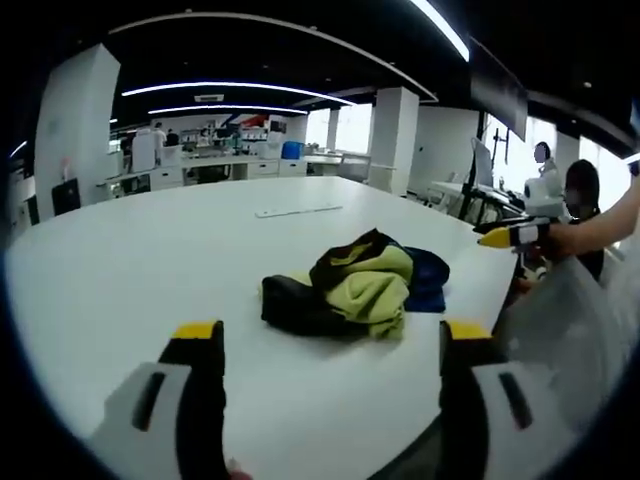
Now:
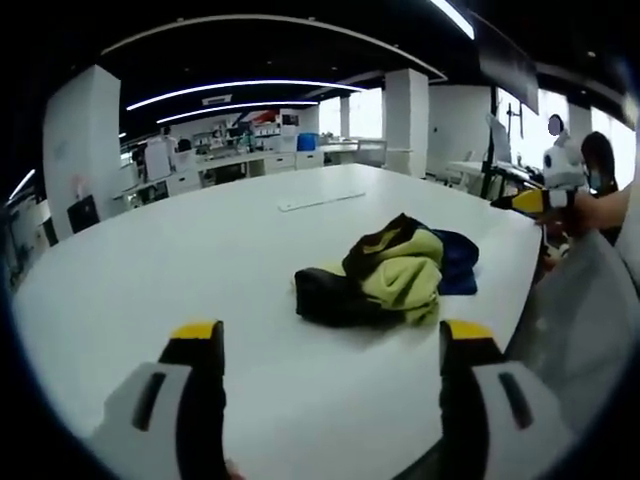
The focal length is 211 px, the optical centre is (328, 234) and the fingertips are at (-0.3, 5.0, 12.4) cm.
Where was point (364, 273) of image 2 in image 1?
[330, 285]
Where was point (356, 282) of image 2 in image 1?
[321, 293]
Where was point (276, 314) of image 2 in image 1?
[243, 319]
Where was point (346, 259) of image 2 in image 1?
[313, 269]
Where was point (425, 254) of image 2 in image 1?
[394, 270]
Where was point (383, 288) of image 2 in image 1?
[348, 300]
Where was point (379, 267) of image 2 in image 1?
[345, 280]
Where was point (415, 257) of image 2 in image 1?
[383, 272]
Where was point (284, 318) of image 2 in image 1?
[250, 323]
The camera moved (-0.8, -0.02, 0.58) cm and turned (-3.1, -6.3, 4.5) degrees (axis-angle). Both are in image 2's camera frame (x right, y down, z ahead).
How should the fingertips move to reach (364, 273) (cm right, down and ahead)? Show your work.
Match in image 1: (330, 285)
Lens distortion: small
With the camera's turn undone = (330, 285) rotated by (3.1, 6.3, -4.5) degrees = (357, 272)
Shift in x = 357 - 364 = -7 px, too small to triangulate
Estimated depth ≈ 25.4 cm
Right of the camera ≈ 4.4 cm
Down from the camera ≈ 4.9 cm
From the fingertips = (right, down, depth) - fingertips = (4.4, 4.9, 25.4) - (-0.3, 5.0, 12.4) = (4.7, -0.1, 13.0) cm
Would the fingertips close on that exact spot? no
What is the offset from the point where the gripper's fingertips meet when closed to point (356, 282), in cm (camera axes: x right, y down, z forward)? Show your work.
Match in image 1: (321, 293)
Lens distortion: small
With the camera's turn undone = (321, 293) rotated by (3.1, 6.3, -4.5) degrees = (348, 281)
Shift in x = 348 - 356 = -8 px, too small to triangulate
Estimated depth ≈ 24.5 cm
Right of the camera ≈ 3.3 cm
Down from the camera ≈ 5.8 cm
From the fingertips = (right, down, depth) - fingertips = (3.3, 5.8, 24.5) - (-0.3, 5.0, 12.4) = (3.6, 0.8, 12.1) cm
Would the fingertips close on that exact spot? no
